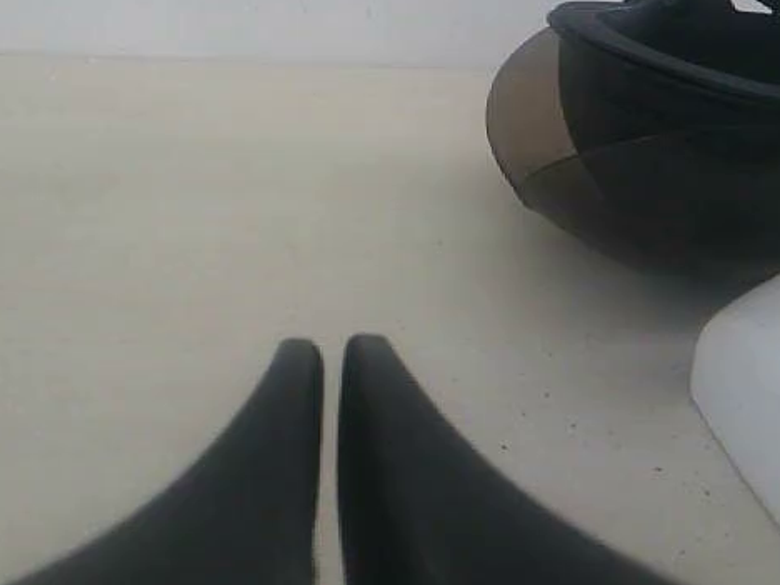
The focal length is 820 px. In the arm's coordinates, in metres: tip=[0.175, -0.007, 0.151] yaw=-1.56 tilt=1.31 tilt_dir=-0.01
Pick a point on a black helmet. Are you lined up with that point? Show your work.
Black helmet: pixel (740, 169)
Spot straight below the gripper: below the image
Error right in the image: about 0.165 m
Error up in the image: about 0.199 m
Image right, in the arm's axes = (cos(yaw), sin(yaw)) = (cos(-1.56), sin(-1.56)) = (0.011, -1.000)
Image up, in the arm's axes = (-sin(yaw), cos(yaw)) = (1.000, 0.011)
Move = error right * image right + error up * image up = 0.165 * (0.011, -1.000) + 0.199 * (1.000, 0.011) = (0.201, -0.163) m
Target = tip + move = (0.175, -0.007) + (0.201, -0.163) = (0.376, -0.170) m
Distance to move = sqrt(0.201^2 + (-0.163)^2) = 0.259 m
Lined up (within 0.02 m)? 0.259 >= 0.02, so no
